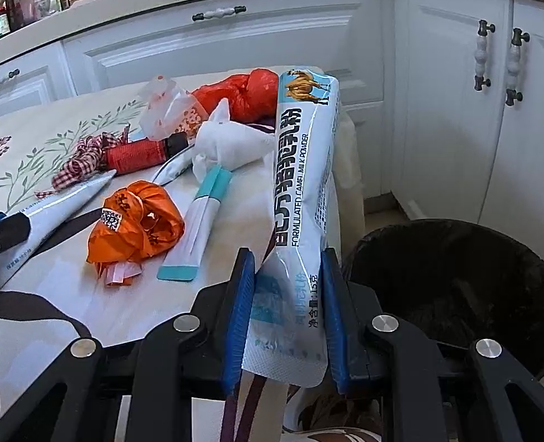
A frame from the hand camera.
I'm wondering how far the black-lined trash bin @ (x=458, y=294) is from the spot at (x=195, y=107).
0.415 m
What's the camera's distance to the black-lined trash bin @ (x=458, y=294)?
0.426 m
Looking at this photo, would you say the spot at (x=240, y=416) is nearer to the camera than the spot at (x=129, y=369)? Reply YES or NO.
NO
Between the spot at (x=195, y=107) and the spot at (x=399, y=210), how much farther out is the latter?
0.776 m
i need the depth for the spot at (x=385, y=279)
0.448 m
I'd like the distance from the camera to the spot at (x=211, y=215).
0.206 m
